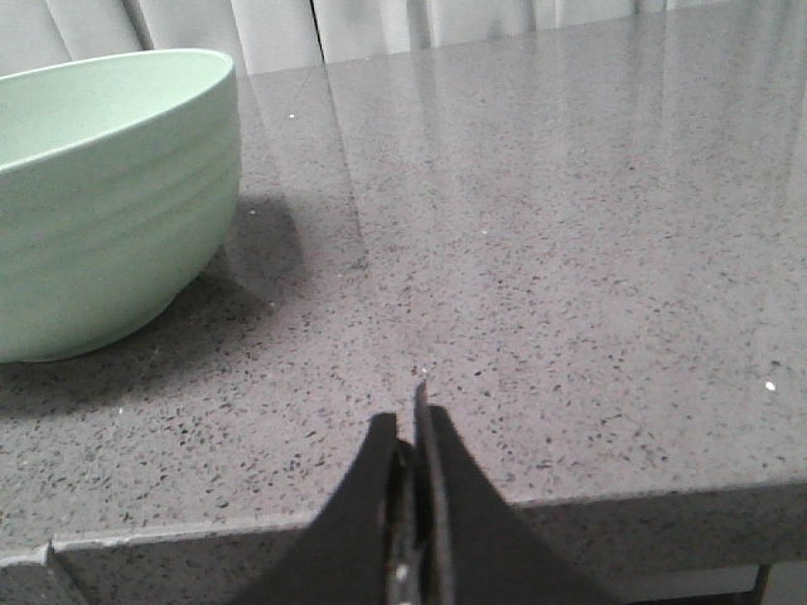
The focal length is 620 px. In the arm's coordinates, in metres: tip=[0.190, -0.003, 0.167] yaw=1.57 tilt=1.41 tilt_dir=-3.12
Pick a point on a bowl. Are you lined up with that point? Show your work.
Bowl: at (121, 144)
Spot straight below the gripper: below the image
Error right in the image ≈ -0.087 m
Error up in the image ≈ 0.113 m
Image right, in the arm's axes = (cos(yaw), sin(yaw)) = (cos(1.57), sin(1.57)) = (0.001, 1.000)
Image up, in the arm's axes = (-sin(yaw), cos(yaw)) = (-1.000, 0.001)
Move = error right * image right + error up * image up = -0.087 * (0.001, 1.000) + 0.113 * (-1.000, 0.001) = (-0.113, -0.087) m
Goal = tip + move = (0.190, -0.003) + (-0.113, -0.087) = (0.077, -0.090) m
Distance to move = sqrt((-0.113)^2 + (-0.087)^2) = 0.143 m
Lined up (within 0.02 m)? 0.143 >= 0.02, so no
